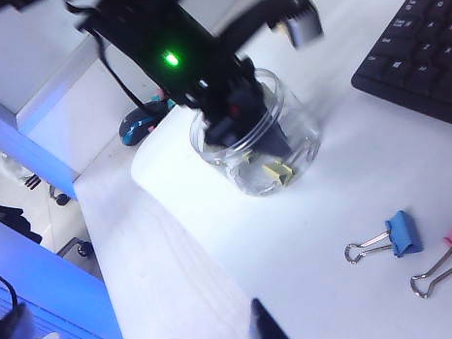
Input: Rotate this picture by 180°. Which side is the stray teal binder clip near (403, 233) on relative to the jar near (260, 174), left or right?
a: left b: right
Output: a
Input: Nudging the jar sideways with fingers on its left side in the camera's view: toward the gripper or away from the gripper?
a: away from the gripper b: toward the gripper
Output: a
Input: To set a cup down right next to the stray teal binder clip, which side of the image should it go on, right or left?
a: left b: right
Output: b
